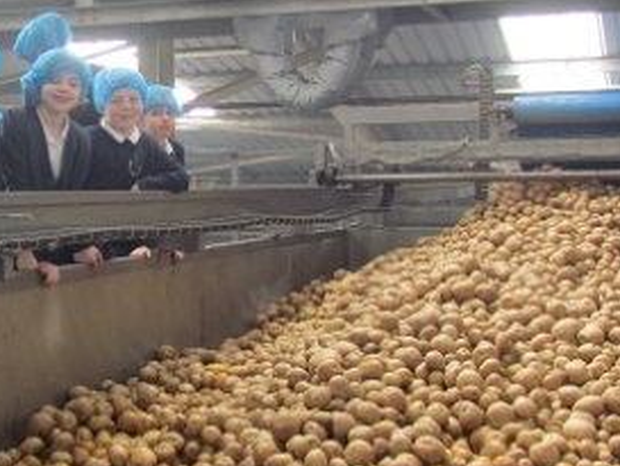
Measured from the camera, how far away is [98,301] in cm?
294

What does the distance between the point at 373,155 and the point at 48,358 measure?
305cm

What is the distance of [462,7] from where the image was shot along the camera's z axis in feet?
21.8

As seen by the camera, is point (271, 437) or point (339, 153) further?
point (339, 153)

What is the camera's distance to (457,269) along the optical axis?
354cm

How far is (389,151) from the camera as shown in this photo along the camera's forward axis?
5404 mm

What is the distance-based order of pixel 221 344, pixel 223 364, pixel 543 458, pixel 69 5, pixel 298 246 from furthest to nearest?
pixel 69 5
pixel 298 246
pixel 221 344
pixel 223 364
pixel 543 458

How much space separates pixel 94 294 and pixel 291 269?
1800 mm

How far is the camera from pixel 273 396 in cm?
269

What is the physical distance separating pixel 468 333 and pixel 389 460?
29.7 inches

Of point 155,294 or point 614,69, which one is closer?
point 155,294

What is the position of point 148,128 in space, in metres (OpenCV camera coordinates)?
(-0.70, -0.46, 4.33)

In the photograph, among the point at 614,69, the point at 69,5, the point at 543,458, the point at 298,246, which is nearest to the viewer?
the point at 543,458

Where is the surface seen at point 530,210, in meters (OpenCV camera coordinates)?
(0.95, -0.10, 4.61)

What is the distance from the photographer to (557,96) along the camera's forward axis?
17.3 ft

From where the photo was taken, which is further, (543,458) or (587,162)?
(587,162)

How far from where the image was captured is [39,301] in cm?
261

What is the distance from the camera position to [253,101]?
13.0 metres

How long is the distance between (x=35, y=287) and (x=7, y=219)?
211 millimetres

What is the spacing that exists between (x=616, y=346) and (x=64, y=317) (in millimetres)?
1516

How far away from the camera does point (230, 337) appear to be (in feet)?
12.8

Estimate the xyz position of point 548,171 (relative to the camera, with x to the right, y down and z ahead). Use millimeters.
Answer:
(1140, -300, 5119)

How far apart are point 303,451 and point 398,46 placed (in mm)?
8965
